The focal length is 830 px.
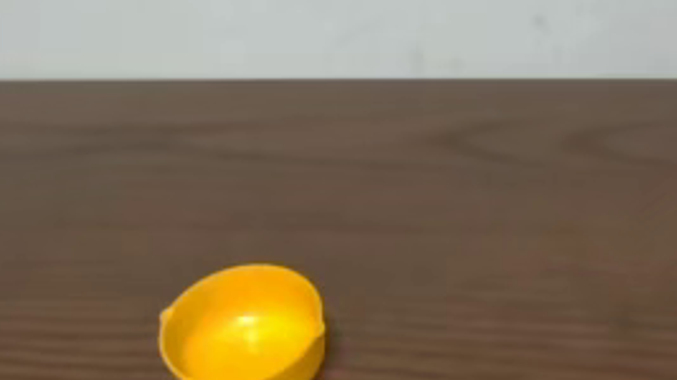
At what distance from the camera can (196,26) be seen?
24.22 inches

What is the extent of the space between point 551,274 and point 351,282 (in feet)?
0.317

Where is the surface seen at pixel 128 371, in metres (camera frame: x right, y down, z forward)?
(-0.088, 0.078, 0.363)

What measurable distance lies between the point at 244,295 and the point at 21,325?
11.6 cm

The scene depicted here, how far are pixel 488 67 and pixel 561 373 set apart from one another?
12.36 inches

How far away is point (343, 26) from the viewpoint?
59.8 centimetres

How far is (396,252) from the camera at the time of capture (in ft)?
1.375

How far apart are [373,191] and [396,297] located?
0.330 feet

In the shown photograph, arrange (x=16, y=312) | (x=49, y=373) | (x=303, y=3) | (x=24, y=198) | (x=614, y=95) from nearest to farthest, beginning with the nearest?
(x=49, y=373)
(x=16, y=312)
(x=24, y=198)
(x=614, y=95)
(x=303, y=3)

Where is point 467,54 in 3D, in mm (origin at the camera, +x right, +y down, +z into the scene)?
(94, -98, 593)

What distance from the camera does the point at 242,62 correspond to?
62.4 cm

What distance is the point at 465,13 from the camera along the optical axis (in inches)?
22.78

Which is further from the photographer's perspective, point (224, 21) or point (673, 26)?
point (224, 21)

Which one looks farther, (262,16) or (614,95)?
(262,16)

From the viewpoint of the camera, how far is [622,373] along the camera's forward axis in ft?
1.062

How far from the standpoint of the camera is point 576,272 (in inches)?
15.24

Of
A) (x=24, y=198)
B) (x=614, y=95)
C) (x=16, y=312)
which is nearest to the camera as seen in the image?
(x=16, y=312)

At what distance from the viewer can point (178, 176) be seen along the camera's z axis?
20.21 inches

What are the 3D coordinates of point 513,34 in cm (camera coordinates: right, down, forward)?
(12.5, -11.1, 58.0)

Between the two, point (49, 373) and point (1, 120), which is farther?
point (1, 120)

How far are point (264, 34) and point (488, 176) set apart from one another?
21.8 centimetres

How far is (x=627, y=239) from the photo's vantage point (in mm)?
406

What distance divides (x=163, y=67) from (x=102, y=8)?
0.186ft
